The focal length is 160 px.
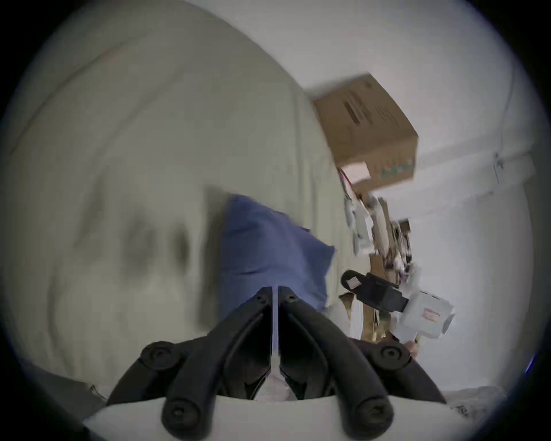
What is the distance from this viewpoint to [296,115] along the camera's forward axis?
53.2cm

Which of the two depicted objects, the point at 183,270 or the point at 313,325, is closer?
the point at 313,325

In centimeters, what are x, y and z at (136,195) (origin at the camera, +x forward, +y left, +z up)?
(11.5, 13.0, 2.4)

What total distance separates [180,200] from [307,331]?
6.39 inches

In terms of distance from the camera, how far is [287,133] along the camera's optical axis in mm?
403

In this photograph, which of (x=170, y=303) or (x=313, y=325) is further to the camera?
(x=170, y=303)

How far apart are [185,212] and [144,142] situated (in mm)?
94

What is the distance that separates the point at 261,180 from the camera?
0.877 ft

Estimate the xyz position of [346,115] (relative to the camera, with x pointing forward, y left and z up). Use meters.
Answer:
(0.792, -0.428, 0.636)

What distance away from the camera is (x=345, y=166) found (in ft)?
2.63

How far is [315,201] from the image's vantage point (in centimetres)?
42.6

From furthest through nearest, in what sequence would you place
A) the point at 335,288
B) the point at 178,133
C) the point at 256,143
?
1. the point at 335,288
2. the point at 256,143
3. the point at 178,133

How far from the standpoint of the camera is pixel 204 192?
0.584 ft

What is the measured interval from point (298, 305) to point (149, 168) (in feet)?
0.59

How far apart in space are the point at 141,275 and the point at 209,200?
0.11 m

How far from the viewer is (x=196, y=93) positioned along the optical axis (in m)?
0.19

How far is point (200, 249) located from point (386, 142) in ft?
2.96

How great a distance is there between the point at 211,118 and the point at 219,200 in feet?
0.44

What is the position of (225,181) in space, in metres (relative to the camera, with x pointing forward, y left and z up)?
(0.207, 0.066, 0.053)

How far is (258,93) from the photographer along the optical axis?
1.140 ft

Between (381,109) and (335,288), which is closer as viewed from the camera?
(335,288)

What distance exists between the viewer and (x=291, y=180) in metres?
0.35

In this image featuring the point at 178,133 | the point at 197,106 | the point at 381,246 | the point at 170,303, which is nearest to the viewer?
the point at 170,303
